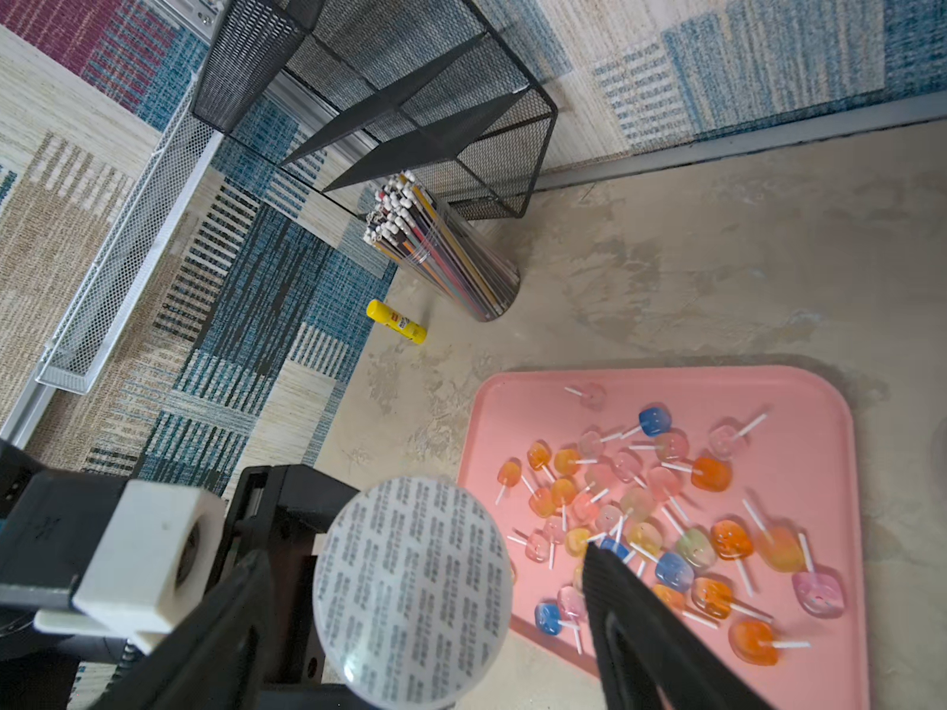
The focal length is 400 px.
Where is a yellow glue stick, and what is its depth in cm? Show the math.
Location: (382, 314)
Endpoints: (368, 305), (425, 338)
Apparent size = √((425 - 368)² + (338 - 305)²) = 66 px
Real size ≈ 9.9 cm
Distance = focal length × real size / apparent size = 400 × 9.9 / 66 = 60.0 cm
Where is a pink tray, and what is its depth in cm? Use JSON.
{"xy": [796, 471], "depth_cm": 25.6}
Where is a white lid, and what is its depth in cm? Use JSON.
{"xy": [414, 563], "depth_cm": 9.8}
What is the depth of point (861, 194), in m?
0.289
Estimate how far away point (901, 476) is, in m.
0.228
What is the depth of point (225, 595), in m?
0.079
